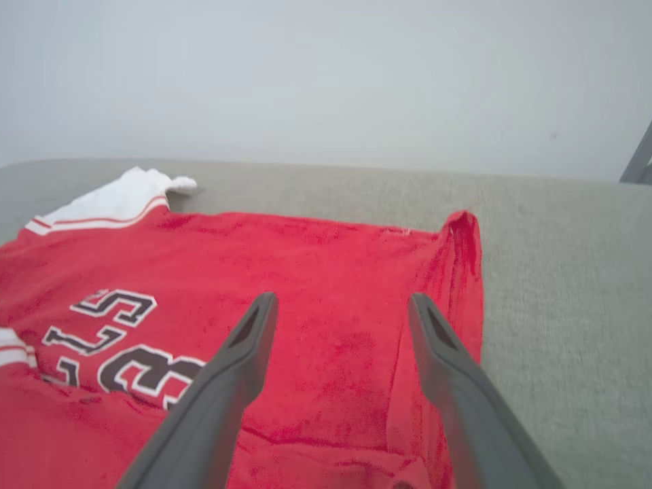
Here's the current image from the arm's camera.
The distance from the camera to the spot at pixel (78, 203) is 14.9 inches.
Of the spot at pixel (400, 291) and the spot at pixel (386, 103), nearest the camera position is the spot at pixel (400, 291).
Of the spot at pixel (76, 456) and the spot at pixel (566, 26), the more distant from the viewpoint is the spot at pixel (566, 26).
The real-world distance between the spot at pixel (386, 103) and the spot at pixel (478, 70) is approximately 4.7 inches.
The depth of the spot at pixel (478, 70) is 15.7 inches.
